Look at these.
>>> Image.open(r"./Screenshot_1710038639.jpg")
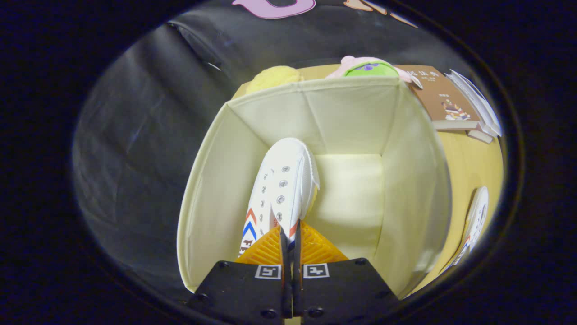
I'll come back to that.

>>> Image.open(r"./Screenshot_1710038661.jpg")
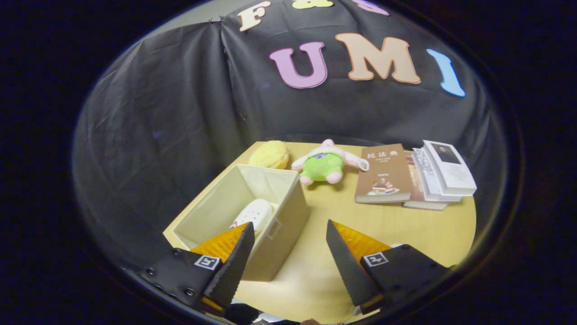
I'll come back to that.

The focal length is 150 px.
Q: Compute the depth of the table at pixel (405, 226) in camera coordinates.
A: 273 millimetres
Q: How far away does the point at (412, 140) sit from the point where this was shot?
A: 563 millimetres
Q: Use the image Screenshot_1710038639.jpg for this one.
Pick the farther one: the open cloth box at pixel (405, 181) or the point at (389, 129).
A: the point at (389, 129)
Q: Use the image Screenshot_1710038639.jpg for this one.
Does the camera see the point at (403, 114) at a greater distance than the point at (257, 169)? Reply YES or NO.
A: NO
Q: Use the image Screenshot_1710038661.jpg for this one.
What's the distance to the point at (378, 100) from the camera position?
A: 550 millimetres
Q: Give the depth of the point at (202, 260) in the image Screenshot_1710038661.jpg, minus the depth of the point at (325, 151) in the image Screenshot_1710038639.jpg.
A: -174 millimetres
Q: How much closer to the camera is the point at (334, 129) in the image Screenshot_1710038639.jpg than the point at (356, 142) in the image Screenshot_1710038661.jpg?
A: 582 millimetres
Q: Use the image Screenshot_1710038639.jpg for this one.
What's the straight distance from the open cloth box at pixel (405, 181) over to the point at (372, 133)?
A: 80 millimetres
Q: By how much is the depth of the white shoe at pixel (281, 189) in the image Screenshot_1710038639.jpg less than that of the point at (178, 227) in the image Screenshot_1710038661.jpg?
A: 84 millimetres
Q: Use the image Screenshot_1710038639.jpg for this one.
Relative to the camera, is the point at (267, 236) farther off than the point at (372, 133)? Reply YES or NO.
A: NO
